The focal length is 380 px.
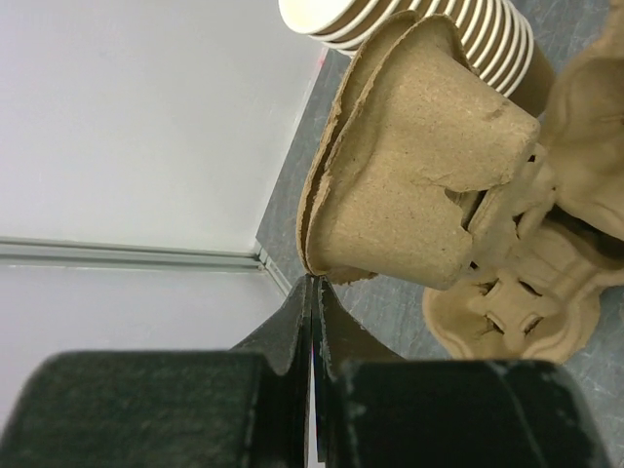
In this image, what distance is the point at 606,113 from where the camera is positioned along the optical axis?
0.19 meters

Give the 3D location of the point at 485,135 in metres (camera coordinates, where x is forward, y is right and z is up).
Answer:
(0.122, 0.053, 0.032)

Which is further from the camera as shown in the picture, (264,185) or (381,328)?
(264,185)

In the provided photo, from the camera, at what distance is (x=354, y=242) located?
0.454 feet

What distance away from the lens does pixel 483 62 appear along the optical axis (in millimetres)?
268

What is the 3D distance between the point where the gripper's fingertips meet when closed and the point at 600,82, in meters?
0.17

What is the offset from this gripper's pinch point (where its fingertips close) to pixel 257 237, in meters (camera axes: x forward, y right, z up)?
(0.614, -0.118, 0.015)

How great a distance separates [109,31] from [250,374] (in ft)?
1.97

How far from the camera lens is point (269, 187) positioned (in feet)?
2.43

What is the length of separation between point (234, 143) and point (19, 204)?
1.079ft

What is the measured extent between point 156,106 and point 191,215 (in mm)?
202

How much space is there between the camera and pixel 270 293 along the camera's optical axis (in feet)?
2.46

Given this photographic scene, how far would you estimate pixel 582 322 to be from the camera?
0.26 metres

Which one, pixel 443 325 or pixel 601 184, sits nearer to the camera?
pixel 601 184

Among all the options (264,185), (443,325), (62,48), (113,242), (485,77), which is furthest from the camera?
(264,185)

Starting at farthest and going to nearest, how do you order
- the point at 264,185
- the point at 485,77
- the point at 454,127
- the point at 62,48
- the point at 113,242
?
the point at 264,185
the point at 113,242
the point at 62,48
the point at 485,77
the point at 454,127

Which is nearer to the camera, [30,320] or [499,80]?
[499,80]

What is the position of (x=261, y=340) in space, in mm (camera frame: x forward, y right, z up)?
(84, -12, -23)

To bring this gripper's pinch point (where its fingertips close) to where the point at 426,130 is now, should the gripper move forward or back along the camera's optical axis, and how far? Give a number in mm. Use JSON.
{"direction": "back", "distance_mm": 23}

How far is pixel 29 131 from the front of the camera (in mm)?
507

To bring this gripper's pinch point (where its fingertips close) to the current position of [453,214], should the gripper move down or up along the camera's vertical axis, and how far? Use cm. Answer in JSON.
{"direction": "up", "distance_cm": 2.6}

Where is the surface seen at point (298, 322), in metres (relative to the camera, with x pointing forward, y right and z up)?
(0.095, -0.005, -0.022)

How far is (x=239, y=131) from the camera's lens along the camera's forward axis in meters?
0.65

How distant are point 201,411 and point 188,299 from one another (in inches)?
25.52

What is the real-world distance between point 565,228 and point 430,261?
0.598 ft

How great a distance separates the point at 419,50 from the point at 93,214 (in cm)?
62.3

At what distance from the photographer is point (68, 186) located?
1.862 feet
